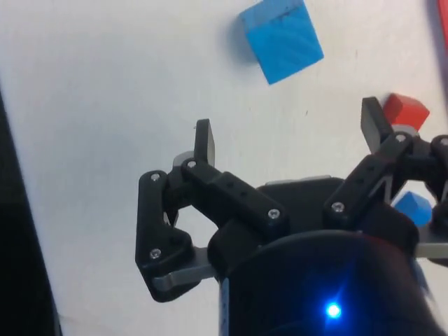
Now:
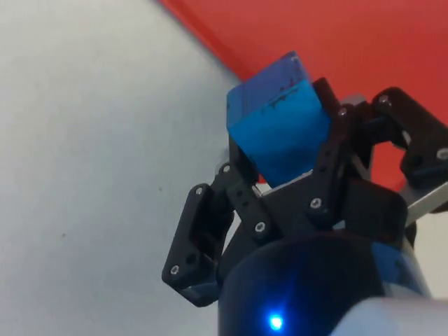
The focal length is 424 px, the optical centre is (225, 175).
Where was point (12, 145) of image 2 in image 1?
[200, 34]
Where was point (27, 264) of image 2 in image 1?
[142, 157]
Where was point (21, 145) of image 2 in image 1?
[208, 37]
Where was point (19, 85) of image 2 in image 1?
out of view
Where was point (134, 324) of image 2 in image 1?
[205, 243]
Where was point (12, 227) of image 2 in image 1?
[151, 115]
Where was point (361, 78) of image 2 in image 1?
out of view
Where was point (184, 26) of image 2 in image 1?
out of view
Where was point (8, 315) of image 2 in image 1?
[91, 201]
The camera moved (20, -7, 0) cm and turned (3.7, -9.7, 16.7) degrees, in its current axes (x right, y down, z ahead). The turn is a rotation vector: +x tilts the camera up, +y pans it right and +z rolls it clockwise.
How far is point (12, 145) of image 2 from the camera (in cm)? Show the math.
In image 1: (200, 34)
Lens distortion: small
Corrected for the turn = (200, 34) rotated by (-3.7, 9.7, -16.7) degrees = (236, 66)
Parallax in x = 236 - 12 = 224 px
Pixels from centre = 236 - 225 = 11 px
Depth = (focal length · move right - pixels from centre · move ahead) / parallax = (424 · 20 - 11 · 0) / 224 = (8480 - 0) / 224 = 8480 / 224 = 37.9 cm
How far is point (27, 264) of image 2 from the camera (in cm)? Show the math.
In image 1: (142, 157)
Lens distortion: small
Corrected for the turn = (142, 157) rotated by (-3.7, 9.7, -16.7) degrees = (216, 198)
Parallax in x = 216 - 27 = 189 px
Pixels from centre = 216 - 225 = -9 px
Depth = (focal length · move right - pixels from centre · move ahead) / parallax = (424 · 20 - (-9) · 0) / 189 = (8480 - 0) / 189 = 8480 / 189 = 44.9 cm
